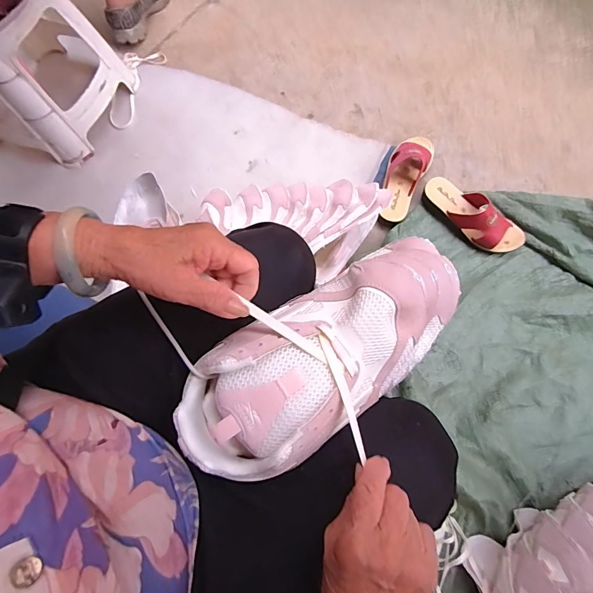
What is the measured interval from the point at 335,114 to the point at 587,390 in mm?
791

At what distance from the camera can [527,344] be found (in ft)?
2.417

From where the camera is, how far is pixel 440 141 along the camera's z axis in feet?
2.841

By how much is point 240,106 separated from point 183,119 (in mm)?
139

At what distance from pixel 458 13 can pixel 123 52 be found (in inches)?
34.51

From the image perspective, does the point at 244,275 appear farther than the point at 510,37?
No

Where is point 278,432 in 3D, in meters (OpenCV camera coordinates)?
(-0.014, 0.104, 0.301)

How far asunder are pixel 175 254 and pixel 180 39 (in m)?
0.968

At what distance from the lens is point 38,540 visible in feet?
0.672

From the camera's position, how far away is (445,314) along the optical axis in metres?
0.381

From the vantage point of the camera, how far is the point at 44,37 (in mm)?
929

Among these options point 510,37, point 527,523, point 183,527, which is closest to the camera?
point 183,527

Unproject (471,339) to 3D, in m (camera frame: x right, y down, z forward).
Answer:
(0.351, 0.085, 0.756)

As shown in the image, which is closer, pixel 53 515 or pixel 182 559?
pixel 53 515

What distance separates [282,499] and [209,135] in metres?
0.804

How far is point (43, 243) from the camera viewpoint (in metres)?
0.264

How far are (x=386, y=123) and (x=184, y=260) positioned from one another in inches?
30.67

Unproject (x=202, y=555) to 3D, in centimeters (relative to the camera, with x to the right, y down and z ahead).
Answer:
(-7.5, 20.8, 31.7)

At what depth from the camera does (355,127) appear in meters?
0.893

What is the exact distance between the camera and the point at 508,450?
678 mm

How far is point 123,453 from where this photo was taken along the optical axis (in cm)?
30.8

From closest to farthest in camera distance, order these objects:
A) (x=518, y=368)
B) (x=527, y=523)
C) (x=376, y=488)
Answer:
(x=376, y=488) < (x=527, y=523) < (x=518, y=368)
